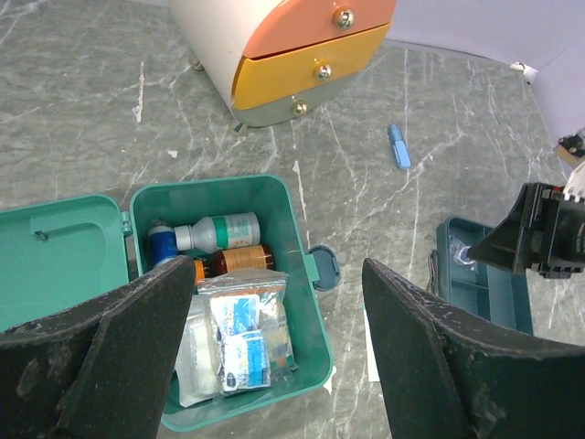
Q1. Not the length, the width: how wide is the white bottle in millimeters?
A1. 38mm

Q2. How long is the white bottle, measured along its longest visible side in millimeters?
A2. 98mm

Q3. How much distance separates the camera from the white bottle in millimeters?
A3. 422mm

